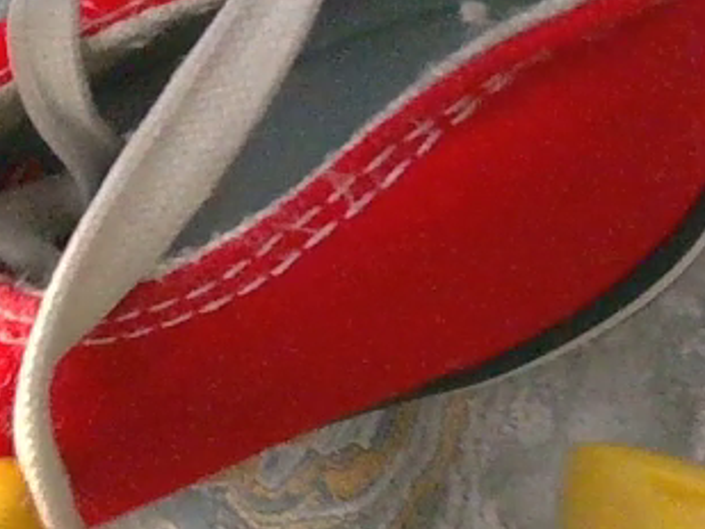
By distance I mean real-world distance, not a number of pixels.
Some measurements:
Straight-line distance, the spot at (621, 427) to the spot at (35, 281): eight centimetres.
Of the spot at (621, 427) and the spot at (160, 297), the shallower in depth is the spot at (160, 297).
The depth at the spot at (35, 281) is ten centimetres.
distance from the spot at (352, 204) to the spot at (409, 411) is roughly six centimetres
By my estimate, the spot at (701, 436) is twelve centimetres from the camera.
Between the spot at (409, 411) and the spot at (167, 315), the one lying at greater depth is the spot at (409, 411).
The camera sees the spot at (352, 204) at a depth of seven centimetres.
